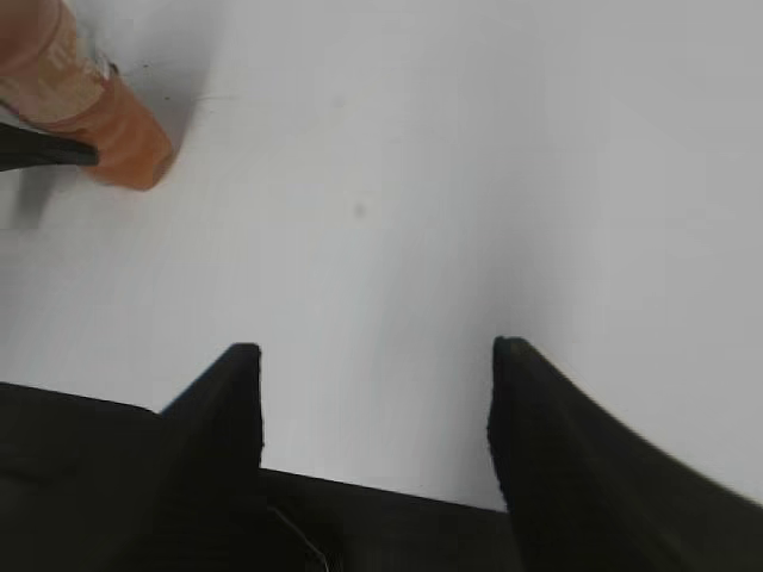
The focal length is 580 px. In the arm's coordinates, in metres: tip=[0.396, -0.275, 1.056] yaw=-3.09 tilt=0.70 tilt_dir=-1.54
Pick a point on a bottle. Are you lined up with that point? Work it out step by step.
Bottle: pixel (60, 84)
Where the gripper would land, going straight down: (362, 416)
Error right in the image ≈ -0.155 m
Error up in the image ≈ 0.163 m
Image right, in the arm's axes = (cos(yaw), sin(yaw)) = (cos(-3.09), sin(-3.09)) = (-0.999, -0.052)
Image up, in the arm's axes = (-sin(yaw), cos(yaw)) = (0.052, -0.999)
Move = error right × image right + error up × image up = -0.155 × (-0.999, -0.052) + 0.163 × (0.052, -0.999) = (0.163, -0.155) m
Target = tip + move = (0.396, -0.275) + (0.163, -0.155) = (0.559, -0.430) m
Distance to move = √(0.163² + (-0.155)²) = 0.225 m
Lined up (within 0.02 m)? 0.225 ≥ 0.02, so no
